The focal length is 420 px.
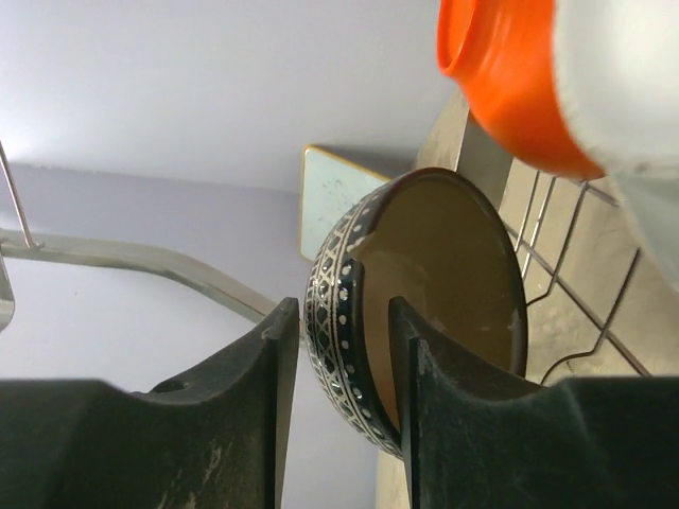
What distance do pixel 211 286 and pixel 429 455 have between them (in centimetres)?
21.2

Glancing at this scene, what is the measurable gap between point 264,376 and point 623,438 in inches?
2.62

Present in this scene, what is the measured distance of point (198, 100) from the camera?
654 mm

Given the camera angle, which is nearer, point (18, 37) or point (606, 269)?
point (606, 269)

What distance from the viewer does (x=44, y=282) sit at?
3.023 feet

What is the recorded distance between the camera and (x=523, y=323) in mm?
203

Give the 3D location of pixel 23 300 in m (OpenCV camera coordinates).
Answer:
(-0.717, 0.090, 0.913)

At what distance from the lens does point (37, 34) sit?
0.549 meters

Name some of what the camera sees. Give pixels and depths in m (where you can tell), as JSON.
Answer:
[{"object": "blurred white bowl", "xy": [621, 106]}, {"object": "orange-red bowl", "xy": [504, 73], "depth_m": 0.128}]

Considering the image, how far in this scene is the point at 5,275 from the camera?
9.68 inches

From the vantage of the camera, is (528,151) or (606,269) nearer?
(528,151)

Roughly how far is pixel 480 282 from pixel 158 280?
2.910 ft

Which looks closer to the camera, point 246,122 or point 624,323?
point 624,323

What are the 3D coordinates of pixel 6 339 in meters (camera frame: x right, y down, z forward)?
(-0.741, 0.174, 0.896)

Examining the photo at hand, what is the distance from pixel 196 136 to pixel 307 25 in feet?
1.287

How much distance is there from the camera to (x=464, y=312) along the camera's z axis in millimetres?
197

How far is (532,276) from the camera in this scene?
28.8 cm

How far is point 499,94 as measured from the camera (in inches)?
5.27
